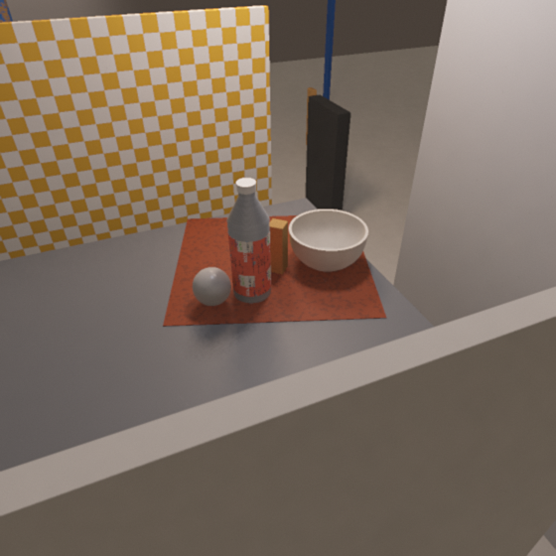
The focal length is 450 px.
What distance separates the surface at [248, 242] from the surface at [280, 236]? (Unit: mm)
~106 millimeters
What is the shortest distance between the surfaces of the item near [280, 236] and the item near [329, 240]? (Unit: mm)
~6 millimeters
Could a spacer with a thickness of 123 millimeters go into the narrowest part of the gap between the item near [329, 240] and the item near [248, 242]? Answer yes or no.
no
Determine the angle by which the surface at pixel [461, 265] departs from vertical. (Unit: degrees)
~0 deg
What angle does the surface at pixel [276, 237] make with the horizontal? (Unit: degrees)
~90 deg
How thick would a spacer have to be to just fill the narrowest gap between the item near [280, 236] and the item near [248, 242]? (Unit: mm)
~30 millimeters
